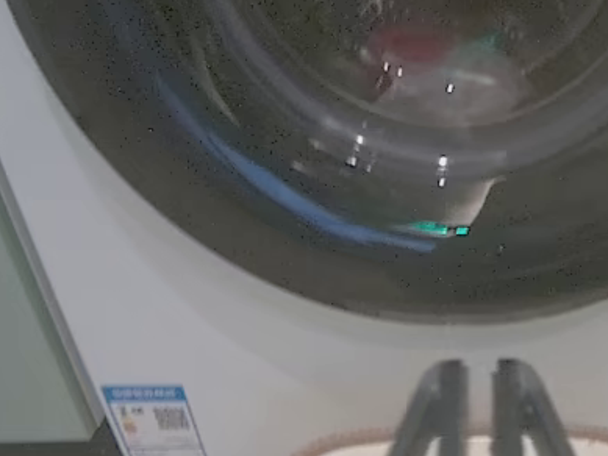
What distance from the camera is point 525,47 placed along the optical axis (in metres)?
0.474

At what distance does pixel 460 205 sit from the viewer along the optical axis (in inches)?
19.69

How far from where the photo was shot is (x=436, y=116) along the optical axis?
1.681 feet

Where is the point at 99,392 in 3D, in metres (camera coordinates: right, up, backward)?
(-0.164, -0.137, -0.681)

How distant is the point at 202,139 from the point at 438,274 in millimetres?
170

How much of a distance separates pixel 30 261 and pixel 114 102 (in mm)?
182

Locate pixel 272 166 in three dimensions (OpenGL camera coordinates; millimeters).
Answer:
(-18, 39, -518)

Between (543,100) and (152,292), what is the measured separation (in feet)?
1.041

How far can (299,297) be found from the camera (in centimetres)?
58.6

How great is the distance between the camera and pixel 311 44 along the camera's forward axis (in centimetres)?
50.7

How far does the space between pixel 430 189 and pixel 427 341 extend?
0.454 feet

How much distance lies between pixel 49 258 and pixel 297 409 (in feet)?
0.719

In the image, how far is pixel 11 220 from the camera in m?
0.599

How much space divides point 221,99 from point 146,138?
5.0 cm

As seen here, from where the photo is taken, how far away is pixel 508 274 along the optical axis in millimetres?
500

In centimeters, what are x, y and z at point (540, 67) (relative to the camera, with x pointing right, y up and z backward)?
(14.8, 10.4, -47.8)

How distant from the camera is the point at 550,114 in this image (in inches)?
19.21

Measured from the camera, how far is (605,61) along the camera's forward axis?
460mm
